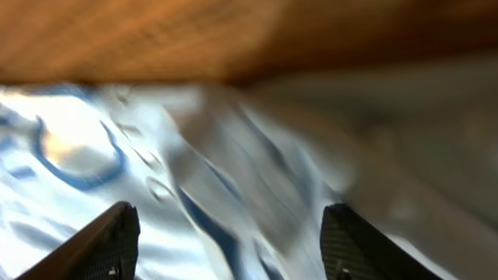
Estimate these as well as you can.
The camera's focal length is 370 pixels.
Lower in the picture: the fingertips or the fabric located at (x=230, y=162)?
the fingertips
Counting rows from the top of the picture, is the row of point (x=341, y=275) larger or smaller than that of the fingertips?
larger
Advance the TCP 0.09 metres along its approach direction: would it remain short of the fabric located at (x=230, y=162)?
no
